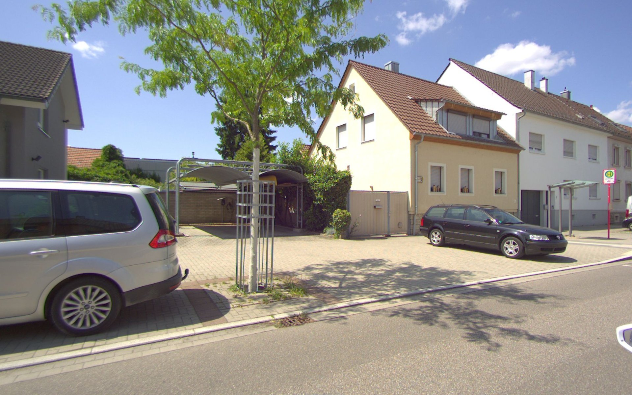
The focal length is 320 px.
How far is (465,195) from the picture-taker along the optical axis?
59.1ft

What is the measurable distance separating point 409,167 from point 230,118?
1171cm

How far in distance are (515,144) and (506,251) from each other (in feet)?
43.8

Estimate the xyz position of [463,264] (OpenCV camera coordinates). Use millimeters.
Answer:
(3609, 1554, 8082)

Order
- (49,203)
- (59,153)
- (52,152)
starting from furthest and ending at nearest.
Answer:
1. (59,153)
2. (52,152)
3. (49,203)

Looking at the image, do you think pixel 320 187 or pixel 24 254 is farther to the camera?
pixel 320 187

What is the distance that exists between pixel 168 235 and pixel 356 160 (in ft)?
52.0

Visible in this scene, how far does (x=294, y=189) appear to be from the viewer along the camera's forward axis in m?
16.7

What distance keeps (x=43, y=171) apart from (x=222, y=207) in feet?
27.4

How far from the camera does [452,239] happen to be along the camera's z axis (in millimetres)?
11161

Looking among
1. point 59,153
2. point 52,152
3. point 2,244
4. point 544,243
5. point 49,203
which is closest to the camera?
point 2,244

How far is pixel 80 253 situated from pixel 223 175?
12.4 m

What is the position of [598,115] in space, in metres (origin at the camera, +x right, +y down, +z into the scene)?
(28.82, -8.33, 33.32)

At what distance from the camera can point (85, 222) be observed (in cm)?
367

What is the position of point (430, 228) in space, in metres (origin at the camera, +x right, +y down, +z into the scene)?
(4.15, 1.02, 12.02)

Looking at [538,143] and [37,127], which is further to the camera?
[538,143]

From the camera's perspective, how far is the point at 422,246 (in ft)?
36.8

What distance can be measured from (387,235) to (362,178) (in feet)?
16.8

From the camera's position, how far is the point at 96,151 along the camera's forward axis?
37460 mm

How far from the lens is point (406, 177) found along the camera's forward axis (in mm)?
15972

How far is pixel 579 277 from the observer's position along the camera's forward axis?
22.6 ft

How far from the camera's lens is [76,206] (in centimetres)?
374
